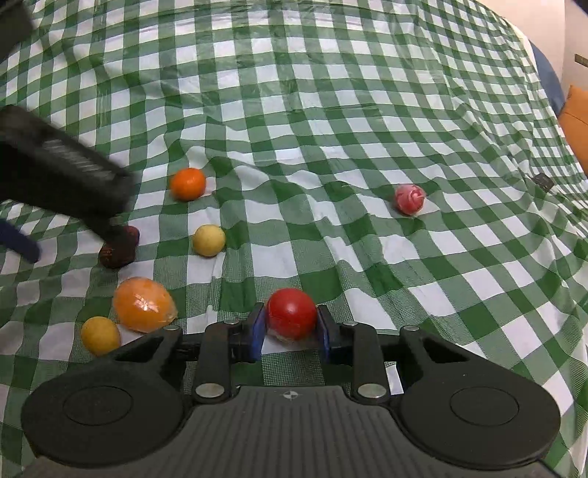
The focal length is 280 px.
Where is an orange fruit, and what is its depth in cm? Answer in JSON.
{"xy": [143, 306], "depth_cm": 13.9}
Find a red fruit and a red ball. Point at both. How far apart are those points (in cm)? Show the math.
Red fruit: pixel (409, 196), depth ~ 24.7 cm
Red ball: pixel (290, 307), depth ~ 12.7 cm
Difference in the image plane ~ 13.7 cm
Depth difference = 24.7 - 12.7 = 12.0 cm
Straight-line distance = sqrt(difference in the image plane**2 + depth difference**2) = sqrt(13.7**2 + 12.0**2) = 18.2 cm
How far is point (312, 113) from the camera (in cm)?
36.9
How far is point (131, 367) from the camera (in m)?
0.059
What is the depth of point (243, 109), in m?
0.364
